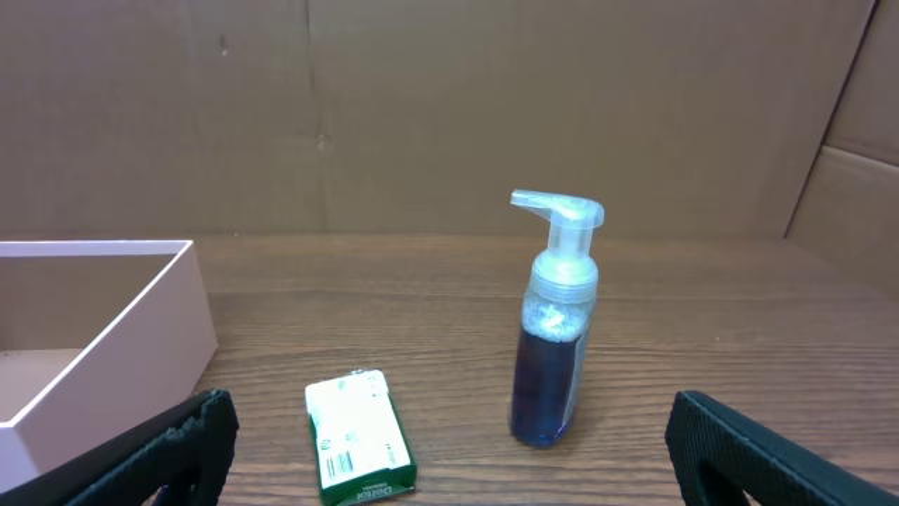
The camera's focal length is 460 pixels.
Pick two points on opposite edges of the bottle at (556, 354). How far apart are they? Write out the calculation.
Actual size ≈ 17.0 cm
Edge pixels: (556, 442), (557, 194)
Apparent size = √((557 - 556)² + (442 - 194)²) = 248 px
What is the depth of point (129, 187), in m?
0.587
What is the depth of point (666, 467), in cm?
30.4
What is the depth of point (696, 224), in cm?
65.0
